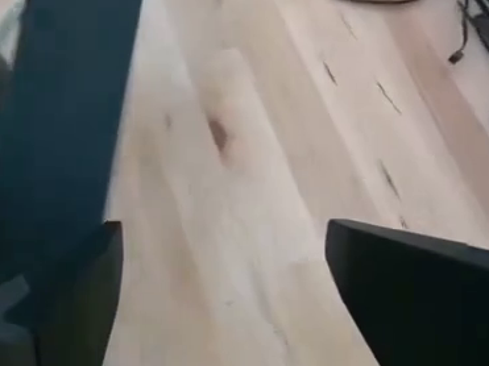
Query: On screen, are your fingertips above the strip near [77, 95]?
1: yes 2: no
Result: 2
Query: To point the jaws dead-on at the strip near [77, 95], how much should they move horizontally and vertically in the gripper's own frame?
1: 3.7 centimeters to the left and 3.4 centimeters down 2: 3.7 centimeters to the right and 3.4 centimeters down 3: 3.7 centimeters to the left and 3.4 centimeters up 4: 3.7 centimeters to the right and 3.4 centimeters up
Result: 3
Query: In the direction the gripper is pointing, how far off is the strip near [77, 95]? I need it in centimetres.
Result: 1.1 centimeters
